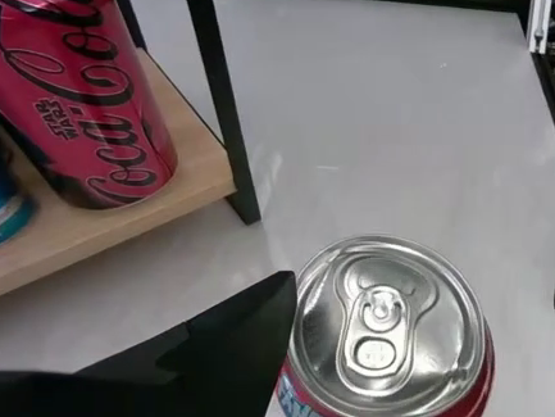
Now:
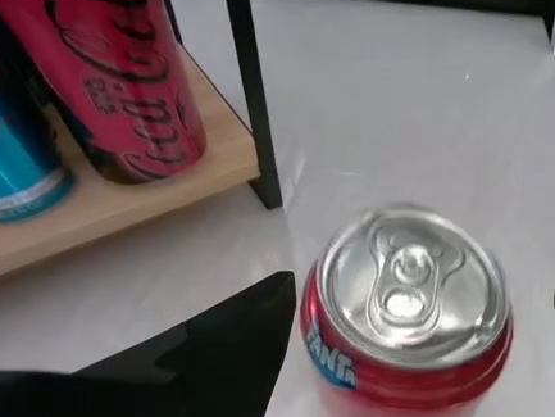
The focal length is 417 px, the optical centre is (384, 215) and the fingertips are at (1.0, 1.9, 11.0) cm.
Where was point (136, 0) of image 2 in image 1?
[91, 18]
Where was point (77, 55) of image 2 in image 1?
[28, 79]
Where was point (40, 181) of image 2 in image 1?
out of view
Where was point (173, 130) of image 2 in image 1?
[140, 150]
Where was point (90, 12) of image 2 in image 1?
[39, 32]
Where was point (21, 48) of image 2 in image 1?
out of view
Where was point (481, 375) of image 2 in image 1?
out of view
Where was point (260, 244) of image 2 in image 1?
[240, 259]
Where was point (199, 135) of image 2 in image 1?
[168, 152]
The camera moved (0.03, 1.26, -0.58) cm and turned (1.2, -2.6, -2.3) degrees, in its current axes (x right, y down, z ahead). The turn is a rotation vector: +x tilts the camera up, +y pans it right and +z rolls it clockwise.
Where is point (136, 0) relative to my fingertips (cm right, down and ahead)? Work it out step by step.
Same point in image 1: (91, 18)
Lens distortion: small
Without the rotation = (91, 18) rotated by (-1.2, 2.6, 2.3) degrees = (129, 23)
Shift in y = 23 − 0 = 23 px
Pixels from centre = 23 − 215 = -192 px
Depth = (focal length × move down − pixels from centre × move ahead) / shift = (417 × 1.26 − (-192) × (-0.58)) / 23 = (525.42 − 111.36) / 23 = 414.06 / 23 = 18.0 cm
Right of the camera ≈ -10.9 cm
Down from the camera ≈ -9.4 cm
Offset = (right, down, depth) − fingertips = (-10.9, -9.4, 18.0) − (1.0, 1.9, 11.0) = (-11.9, -11.3, 7.0) cm
Between the fingers? no
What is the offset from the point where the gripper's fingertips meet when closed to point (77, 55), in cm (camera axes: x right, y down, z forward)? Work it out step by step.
Same point in image 1: (28, 79)
Lens distortion: small
Without the rotation = (28, 79) rotated by (-1.2, 2.6, 2.3) degrees = (67, 80)
Shift in y = 80 − 55 = 25 px
Pixels from centre = 80 − 215 = -135 px
Depth = (focal length × move down − pixels from centre × move ahead) / shift = (417 × 1.26 − (-135) × (-0.58)) / 25 = (525.42 − 78.3) / 25 = 447.12 / 25 = 17.9 cm
Right of the camera ≈ -13.4 cm
Down from the camera ≈ -7.0 cm
Offset = (right, down, depth) − fingertips = (-13.4, -7.0, 17.9) − (1.0, 1.9, 11.0) = (-14.4, -8.9, 6.9) cm
Between the fingers? no
